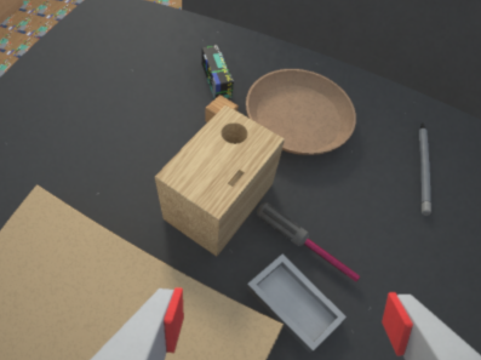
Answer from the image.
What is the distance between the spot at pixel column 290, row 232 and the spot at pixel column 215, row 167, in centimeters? 9
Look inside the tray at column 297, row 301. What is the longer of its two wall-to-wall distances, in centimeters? 6
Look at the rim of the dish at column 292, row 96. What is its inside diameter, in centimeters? 11
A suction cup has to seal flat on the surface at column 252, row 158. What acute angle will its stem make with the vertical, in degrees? 0
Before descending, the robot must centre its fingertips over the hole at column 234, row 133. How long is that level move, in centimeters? 16
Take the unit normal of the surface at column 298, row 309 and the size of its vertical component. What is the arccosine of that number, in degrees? 0
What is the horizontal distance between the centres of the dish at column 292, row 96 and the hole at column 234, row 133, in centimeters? 11
